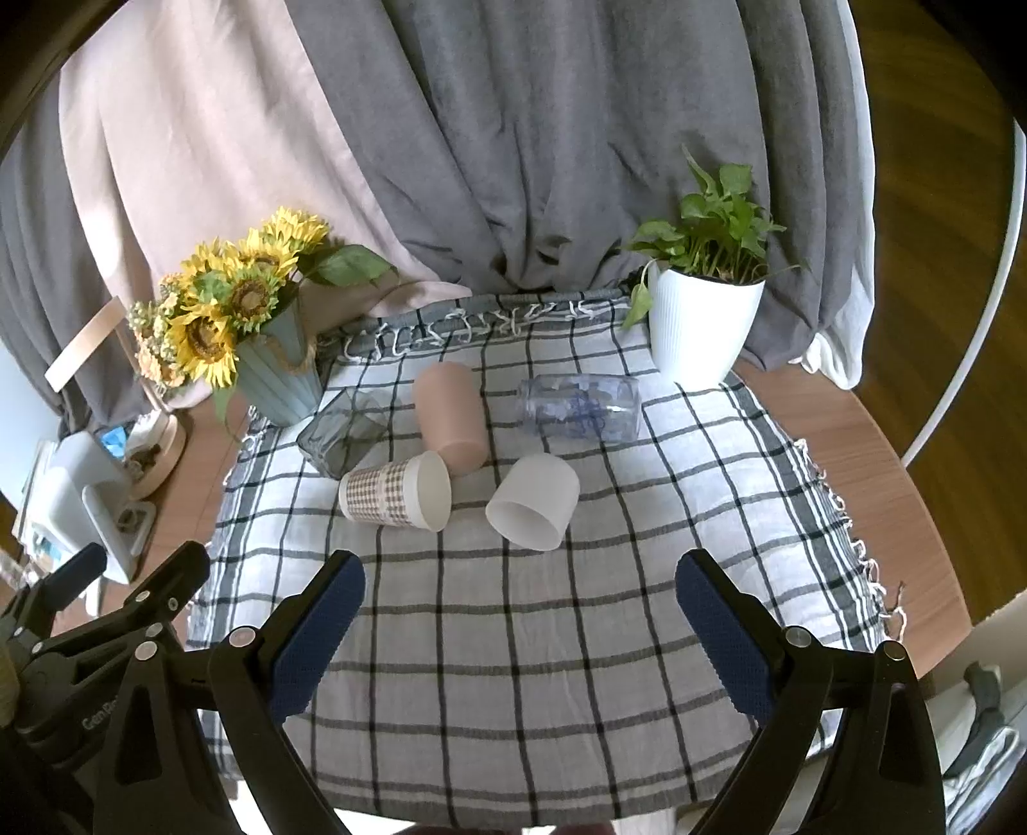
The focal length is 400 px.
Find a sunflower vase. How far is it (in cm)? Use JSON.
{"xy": [276, 379], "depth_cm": 42.2}
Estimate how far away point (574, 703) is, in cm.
24.7
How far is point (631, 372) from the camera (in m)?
0.485
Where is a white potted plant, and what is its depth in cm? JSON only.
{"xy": [702, 327], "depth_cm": 38.2}
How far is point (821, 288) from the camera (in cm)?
36.3
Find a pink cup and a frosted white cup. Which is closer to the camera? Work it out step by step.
Pink cup: at (449, 418), depth ≈ 37.7 cm
Frosted white cup: at (533, 501), depth ≈ 29.9 cm
Comparison: 29.9 < 37.7
Closer to the camera: frosted white cup
